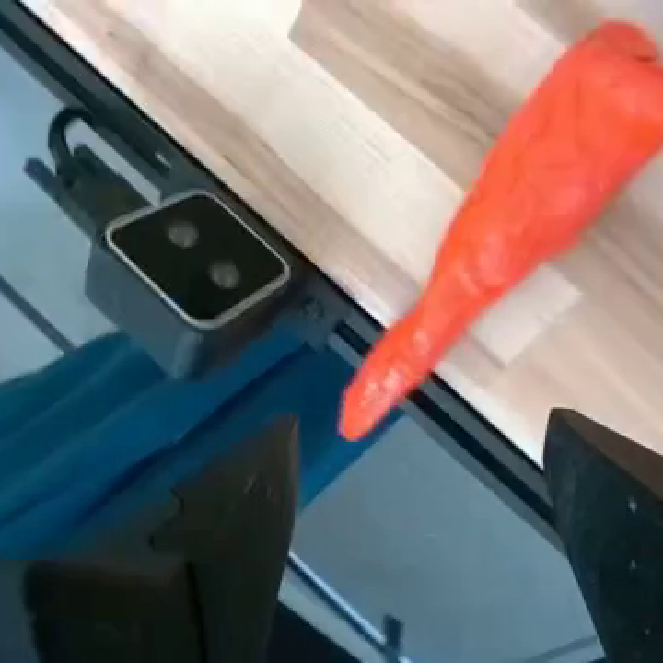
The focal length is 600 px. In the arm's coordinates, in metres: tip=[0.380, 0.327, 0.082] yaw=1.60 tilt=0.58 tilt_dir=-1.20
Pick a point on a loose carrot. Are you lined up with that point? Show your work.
Loose carrot: pixel (527, 210)
Where the gripper would land: (559, 272)
Error right in the image ≈ -0.002 m
Error up in the image ≈ 0.027 m
Image right, in the arm's axes = (cos(yaw), sin(yaw)) = (cos(1.60), sin(1.60)) = (-0.029, 1.000)
Image up, in the arm's axes = (-sin(yaw), cos(yaw)) = (-1.000, -0.029)
Move = error right × image right + error up × image up = -0.002 × (-0.029, 1.000) + 0.027 × (-1.000, -0.029) = (-0.027, -0.003) m
New position = tip + move = (0.380, 0.327) + (-0.027, -0.003) = (0.353, 0.324) m
Distance to move = √((-0.027)² + (-0.003)²) = 0.027 m
Lined up (within 0.02 m)? 0.027 ≥ 0.02, so no
